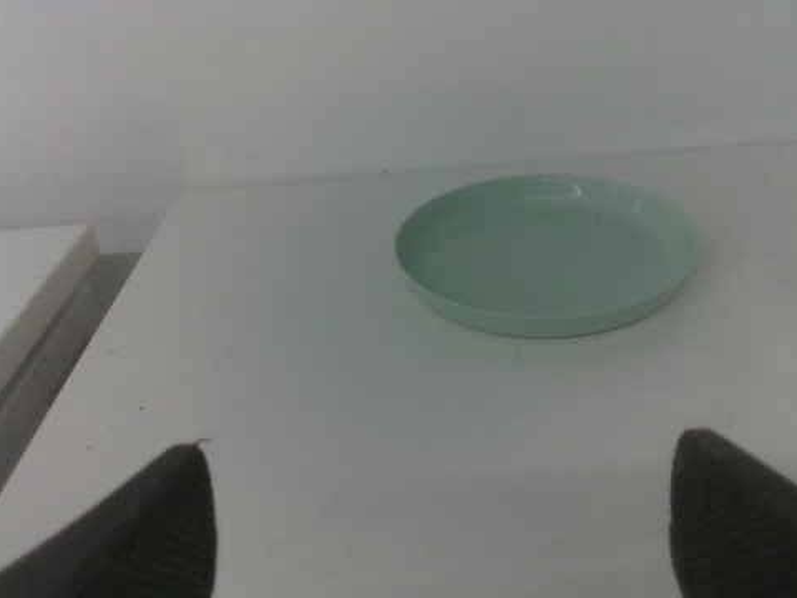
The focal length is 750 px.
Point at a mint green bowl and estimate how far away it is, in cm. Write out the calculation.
Location: (542, 256)
Opposite edges: (397, 256), (698, 256)
Size in the image = 698 - 397 = 301 px
Physical size ~ 18.1 cm
Distance = focal length * physical size / size in the image = 750 * 18.1 / 301 = 45.1 cm
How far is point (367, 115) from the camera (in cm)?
59.9
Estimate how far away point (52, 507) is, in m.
0.33
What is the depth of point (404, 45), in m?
0.57
